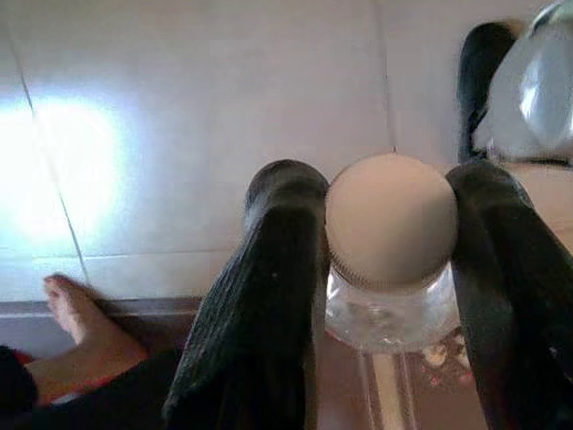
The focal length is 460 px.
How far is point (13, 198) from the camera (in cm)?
77.6
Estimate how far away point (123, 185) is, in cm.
72.1
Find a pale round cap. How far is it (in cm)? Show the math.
Location: (391, 205)
Edges: (391, 154), (391, 287)
Size in the image = 287 − 154 = 133 px
Real size ≈ 2.6 cm
Depth = focal length × real size / size in the image = 460 × 2.6 / 133 = 9.0 cm
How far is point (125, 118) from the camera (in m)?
0.687
